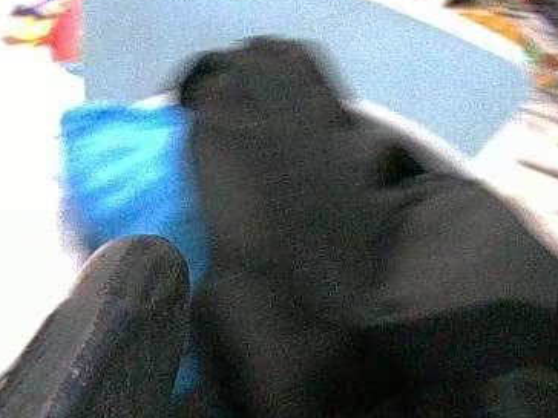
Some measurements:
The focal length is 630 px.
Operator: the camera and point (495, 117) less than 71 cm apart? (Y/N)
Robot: Y
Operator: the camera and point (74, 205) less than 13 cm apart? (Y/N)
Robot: N
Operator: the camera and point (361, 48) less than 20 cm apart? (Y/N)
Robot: N
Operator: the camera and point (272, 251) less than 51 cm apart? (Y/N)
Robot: Y
